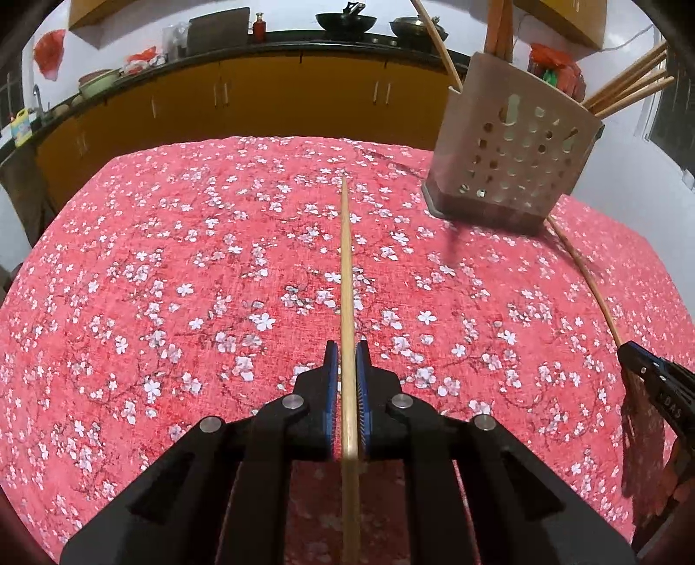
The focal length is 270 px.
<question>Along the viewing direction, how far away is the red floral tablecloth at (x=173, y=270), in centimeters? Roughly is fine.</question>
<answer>It's roughly 15 centimeters from the lens.</answer>
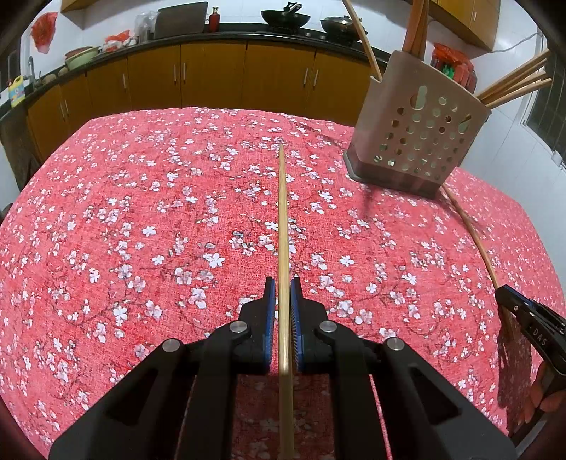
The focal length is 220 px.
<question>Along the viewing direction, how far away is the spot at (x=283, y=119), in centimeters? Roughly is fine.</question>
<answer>It's roughly 29 centimeters from the lens.</answer>
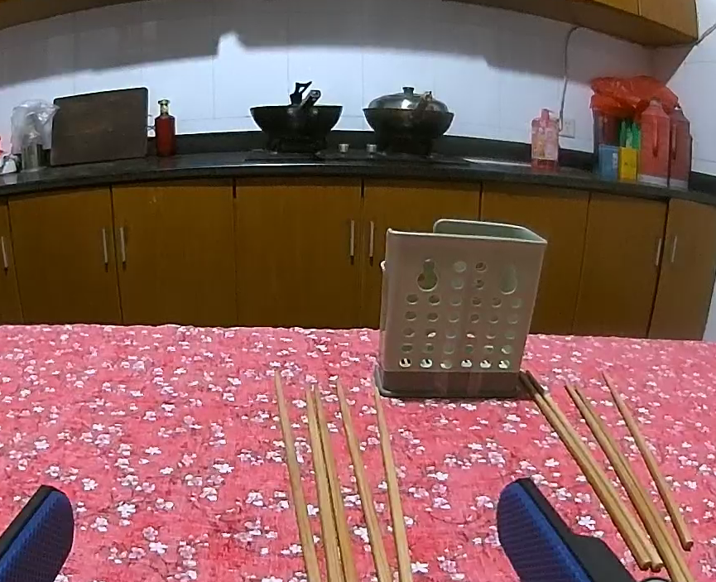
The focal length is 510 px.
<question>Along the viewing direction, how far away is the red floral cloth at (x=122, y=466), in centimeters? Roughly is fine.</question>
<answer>It's roughly 31 centimeters from the lens.</answer>
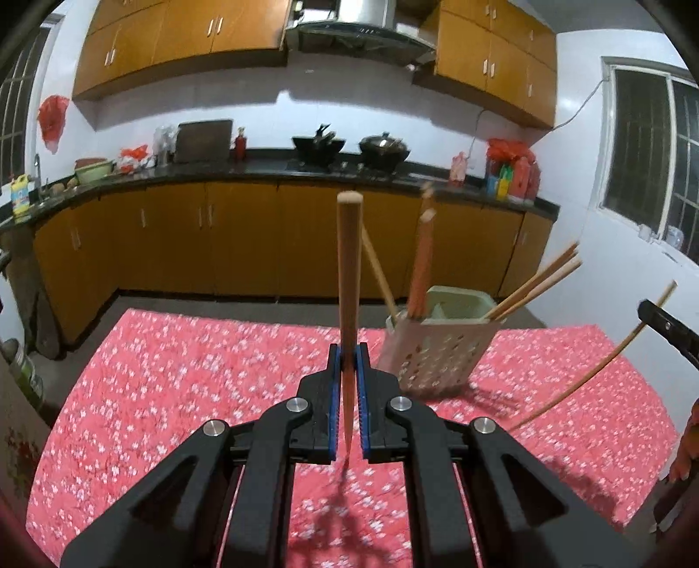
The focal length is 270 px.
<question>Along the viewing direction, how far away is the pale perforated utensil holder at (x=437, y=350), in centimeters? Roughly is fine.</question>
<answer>It's roughly 29 centimeters from the lens.</answer>
